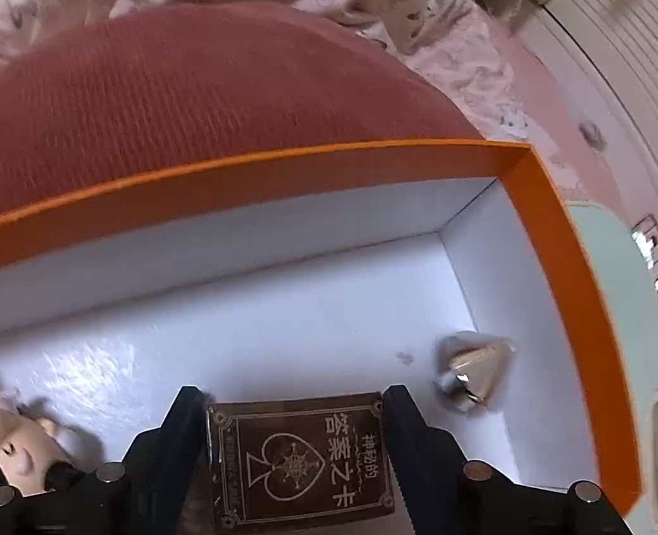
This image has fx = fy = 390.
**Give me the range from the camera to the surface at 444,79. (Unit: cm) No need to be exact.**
44 cm

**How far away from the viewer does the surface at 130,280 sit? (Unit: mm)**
114 mm

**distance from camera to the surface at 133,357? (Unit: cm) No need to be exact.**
12 cm

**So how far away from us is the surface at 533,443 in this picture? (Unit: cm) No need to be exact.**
13 cm

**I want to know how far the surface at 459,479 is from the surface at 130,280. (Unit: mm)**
109 mm

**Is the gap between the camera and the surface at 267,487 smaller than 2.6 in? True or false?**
false

